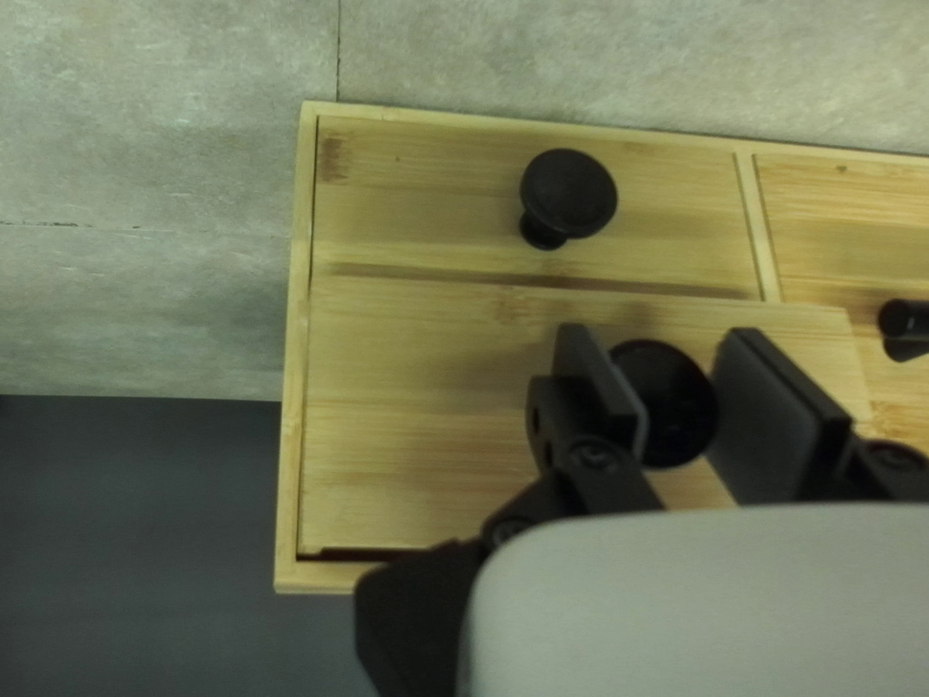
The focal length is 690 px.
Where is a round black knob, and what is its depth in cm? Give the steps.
Position in the image: (675, 402)
Edges: (651, 340), (689, 461)
Apparent size = sqrt((689 - 651)**2 + (461 - 340)**2) = 127 px
True size ~ 2.8 cm
Depth = focal length * true size / apparent size = 690 * 2.8 / 127 = 15.2 cm
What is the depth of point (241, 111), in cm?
25.3
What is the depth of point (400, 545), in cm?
16.4
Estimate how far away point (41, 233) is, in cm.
34.0
